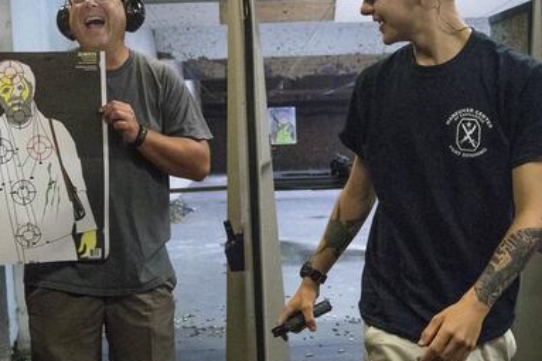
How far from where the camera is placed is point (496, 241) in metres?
1.12

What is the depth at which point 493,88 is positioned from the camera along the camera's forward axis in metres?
1.07

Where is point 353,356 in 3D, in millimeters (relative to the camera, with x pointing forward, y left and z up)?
(3103, -388, -833)

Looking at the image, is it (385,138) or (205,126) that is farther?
(205,126)

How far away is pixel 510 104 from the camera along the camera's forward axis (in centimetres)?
106

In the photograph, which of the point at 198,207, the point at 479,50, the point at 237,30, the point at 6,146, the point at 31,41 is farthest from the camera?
the point at 198,207

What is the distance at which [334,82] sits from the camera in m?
8.26

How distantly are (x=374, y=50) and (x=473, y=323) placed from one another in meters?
7.16

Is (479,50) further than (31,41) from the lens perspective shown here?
No

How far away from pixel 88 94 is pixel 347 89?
6.88 m

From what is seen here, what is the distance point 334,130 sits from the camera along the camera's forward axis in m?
8.91

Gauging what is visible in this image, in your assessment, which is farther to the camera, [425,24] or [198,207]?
[198,207]

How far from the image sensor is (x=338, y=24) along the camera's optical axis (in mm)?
6960

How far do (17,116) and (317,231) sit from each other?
529cm

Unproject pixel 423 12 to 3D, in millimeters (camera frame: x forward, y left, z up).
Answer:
(1108, -261, 288)

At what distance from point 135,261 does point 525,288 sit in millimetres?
1623

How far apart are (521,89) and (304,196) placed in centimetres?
832

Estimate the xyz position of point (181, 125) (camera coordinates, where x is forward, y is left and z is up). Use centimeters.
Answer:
(156, 22, 13)

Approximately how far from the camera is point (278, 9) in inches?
211

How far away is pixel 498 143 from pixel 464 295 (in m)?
0.25

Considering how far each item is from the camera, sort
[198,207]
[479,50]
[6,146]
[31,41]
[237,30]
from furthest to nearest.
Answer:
[198,207] > [31,41] > [237,30] > [6,146] > [479,50]

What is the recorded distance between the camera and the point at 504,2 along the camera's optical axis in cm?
602

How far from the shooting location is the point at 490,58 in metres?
1.09
